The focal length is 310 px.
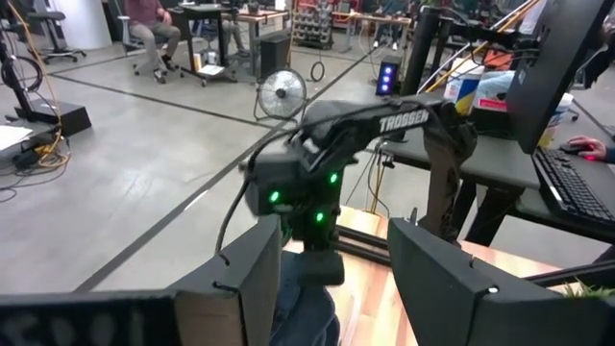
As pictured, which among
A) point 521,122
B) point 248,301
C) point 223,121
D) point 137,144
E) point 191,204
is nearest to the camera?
point 248,301

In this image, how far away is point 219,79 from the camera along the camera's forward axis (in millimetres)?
4659

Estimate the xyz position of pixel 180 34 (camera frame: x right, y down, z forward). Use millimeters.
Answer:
(-1828, -1995, 4341)

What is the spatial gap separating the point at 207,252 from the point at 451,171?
1.639 metres

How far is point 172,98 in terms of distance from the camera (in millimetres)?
3899

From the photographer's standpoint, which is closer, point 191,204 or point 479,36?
point 479,36

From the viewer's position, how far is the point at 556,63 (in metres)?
0.764

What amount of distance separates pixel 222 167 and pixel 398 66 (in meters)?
3.206

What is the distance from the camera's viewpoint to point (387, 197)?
2471 mm

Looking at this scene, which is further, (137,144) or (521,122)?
(137,144)

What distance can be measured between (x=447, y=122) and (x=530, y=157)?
885mm

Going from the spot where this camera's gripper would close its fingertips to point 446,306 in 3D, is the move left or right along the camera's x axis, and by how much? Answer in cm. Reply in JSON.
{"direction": "right", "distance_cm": 2.1}

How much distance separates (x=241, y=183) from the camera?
248.6cm

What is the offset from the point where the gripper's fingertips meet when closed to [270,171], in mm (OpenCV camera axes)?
(-55, -24, 246)

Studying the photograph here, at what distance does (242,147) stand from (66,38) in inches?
162.76

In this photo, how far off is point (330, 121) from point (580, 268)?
614mm

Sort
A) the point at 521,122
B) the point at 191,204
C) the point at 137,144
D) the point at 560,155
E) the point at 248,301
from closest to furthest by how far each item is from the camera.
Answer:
the point at 248,301, the point at 521,122, the point at 560,155, the point at 191,204, the point at 137,144

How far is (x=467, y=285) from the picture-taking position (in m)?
0.063

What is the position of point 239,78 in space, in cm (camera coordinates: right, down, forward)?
(-105.4, -146.2, 464.9)

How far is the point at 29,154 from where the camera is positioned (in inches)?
99.49

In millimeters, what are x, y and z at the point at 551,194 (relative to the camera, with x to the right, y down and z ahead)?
(726, 56, 927)

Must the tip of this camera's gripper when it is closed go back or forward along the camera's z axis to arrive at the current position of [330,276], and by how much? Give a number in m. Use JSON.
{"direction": "forward", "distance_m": 0.282}

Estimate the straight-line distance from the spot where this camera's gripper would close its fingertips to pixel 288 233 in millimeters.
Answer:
321

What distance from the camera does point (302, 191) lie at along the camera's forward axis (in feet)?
1.238

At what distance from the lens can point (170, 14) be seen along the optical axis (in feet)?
13.799

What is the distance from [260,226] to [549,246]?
2.527 meters

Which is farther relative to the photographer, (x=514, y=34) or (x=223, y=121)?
(x=223, y=121)
